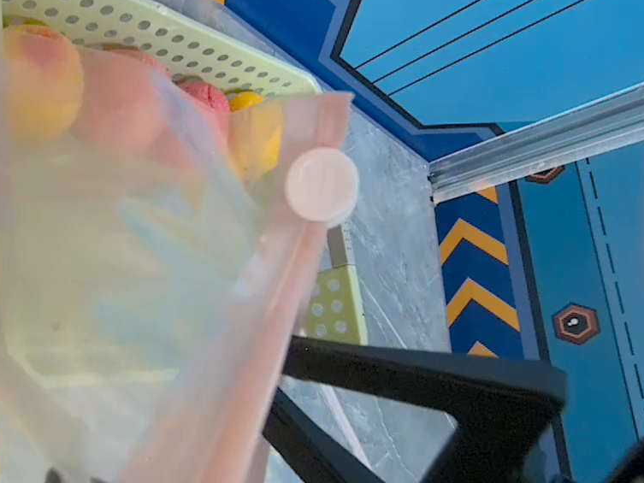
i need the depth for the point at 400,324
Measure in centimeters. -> 70.5 cm.
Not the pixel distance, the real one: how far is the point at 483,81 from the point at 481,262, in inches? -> 9.2 in.
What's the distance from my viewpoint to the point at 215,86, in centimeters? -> 44.7 cm.
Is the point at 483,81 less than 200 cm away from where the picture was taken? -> Yes.
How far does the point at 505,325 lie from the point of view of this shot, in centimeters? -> 86.7 cm.
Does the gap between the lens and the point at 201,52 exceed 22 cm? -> Yes.
